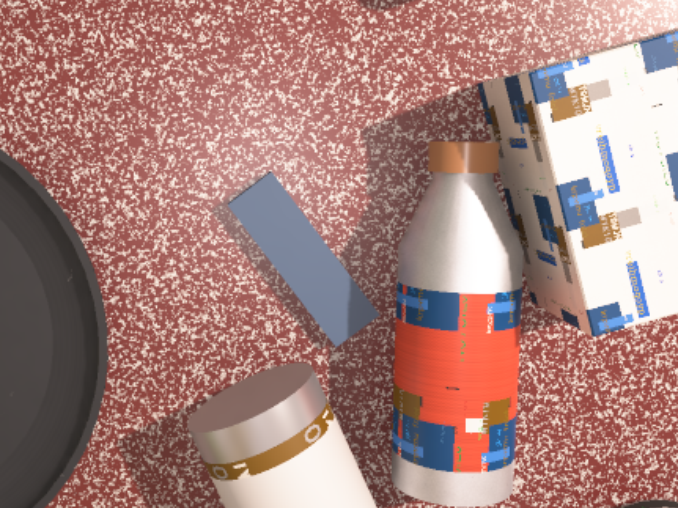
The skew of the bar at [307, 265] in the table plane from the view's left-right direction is 54 deg.
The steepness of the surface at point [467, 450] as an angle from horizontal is 0 deg.
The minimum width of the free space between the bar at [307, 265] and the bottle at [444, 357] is 9 mm.
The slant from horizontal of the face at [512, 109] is 90 deg.
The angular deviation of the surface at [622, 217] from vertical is 90 deg.
